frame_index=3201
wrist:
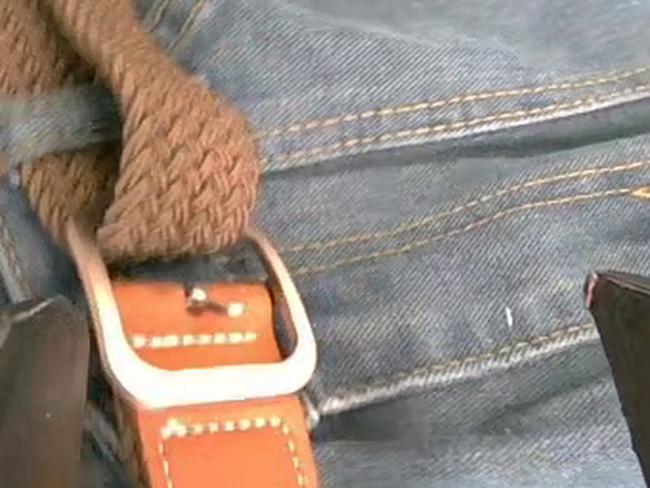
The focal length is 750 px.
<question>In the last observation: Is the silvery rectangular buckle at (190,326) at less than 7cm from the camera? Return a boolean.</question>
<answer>false</answer>
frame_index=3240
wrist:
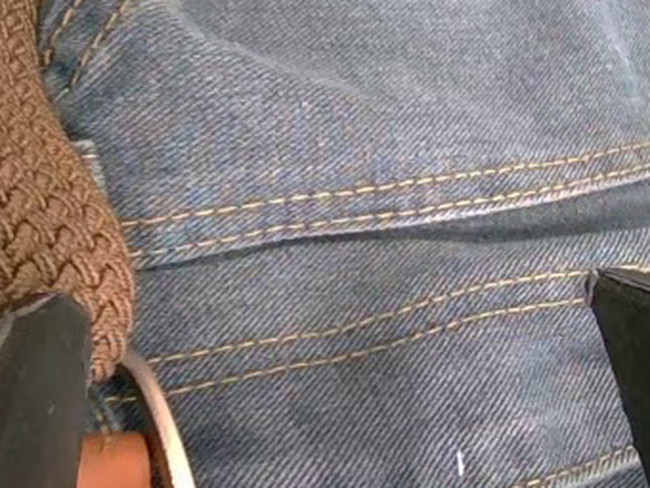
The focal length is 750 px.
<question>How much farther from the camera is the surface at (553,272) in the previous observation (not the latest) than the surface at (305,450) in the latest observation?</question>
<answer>3.3cm</answer>
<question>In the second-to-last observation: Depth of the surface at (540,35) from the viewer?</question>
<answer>roughly 20.6cm</answer>
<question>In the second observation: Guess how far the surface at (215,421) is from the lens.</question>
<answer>roughly 12.6cm</answer>
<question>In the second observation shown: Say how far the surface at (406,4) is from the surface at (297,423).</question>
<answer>roughly 10.7cm</answer>
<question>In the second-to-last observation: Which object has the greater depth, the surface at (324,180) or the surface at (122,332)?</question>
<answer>the surface at (324,180)</answer>
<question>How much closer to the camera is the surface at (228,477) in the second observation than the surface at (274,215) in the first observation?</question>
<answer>3.6cm</answer>
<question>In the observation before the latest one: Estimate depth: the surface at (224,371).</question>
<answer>roughly 11.5cm</answer>
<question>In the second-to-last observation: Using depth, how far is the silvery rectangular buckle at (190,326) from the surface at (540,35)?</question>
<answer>roughly 13.5cm</answer>
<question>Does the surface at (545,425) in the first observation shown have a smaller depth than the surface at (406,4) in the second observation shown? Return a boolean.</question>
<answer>true</answer>
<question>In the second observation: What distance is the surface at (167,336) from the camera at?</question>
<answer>roughly 13.0cm</answer>
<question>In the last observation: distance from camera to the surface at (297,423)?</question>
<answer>roughly 13.0cm</answer>
